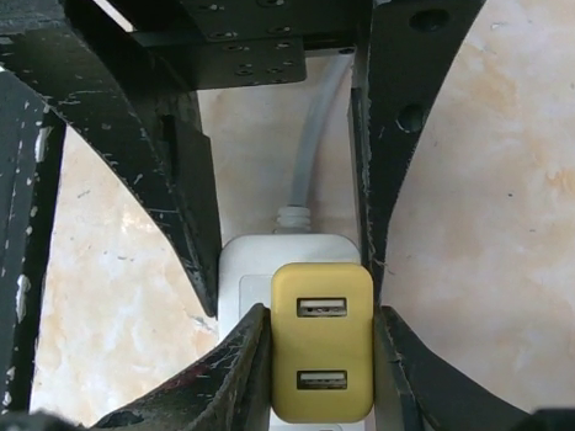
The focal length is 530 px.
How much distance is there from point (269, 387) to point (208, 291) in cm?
6.1

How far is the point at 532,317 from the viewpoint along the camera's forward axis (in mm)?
198

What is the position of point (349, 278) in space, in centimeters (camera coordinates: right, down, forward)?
(1.5, 1.6, 13.1)

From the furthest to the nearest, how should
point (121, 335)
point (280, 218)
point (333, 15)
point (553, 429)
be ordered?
point (121, 335), point (280, 218), point (333, 15), point (553, 429)

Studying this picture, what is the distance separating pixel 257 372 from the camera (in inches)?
4.21

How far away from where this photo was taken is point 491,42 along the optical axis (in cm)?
21.7

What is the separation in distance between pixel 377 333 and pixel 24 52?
0.09 meters

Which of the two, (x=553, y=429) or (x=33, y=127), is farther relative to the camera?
(x=33, y=127)

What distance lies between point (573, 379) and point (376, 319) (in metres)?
0.12

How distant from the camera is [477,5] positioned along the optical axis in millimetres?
95

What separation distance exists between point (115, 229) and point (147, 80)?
0.343 ft

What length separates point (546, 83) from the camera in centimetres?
21.1

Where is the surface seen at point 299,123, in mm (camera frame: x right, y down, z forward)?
(6, -37, 222)

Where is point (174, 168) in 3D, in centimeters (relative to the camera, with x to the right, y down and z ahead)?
(-3.0, -1.3, 15.0)

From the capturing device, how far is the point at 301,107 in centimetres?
22.3

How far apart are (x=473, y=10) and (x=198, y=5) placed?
0.191ft

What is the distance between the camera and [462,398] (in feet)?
0.26

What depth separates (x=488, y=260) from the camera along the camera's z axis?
8.02 inches

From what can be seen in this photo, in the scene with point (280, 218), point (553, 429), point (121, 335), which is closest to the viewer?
point (553, 429)

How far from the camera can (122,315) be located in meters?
0.22

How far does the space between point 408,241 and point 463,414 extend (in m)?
0.14

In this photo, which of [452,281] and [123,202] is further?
[123,202]

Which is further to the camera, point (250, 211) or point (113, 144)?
point (250, 211)
